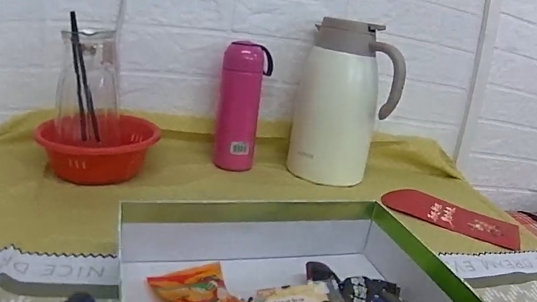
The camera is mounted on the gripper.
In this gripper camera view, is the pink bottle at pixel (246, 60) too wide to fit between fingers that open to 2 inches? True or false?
True.
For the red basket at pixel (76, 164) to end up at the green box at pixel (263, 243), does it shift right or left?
Right.
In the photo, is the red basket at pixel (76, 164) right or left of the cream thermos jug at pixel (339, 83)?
Left.
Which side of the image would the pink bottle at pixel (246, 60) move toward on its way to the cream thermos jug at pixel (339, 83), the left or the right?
Right.
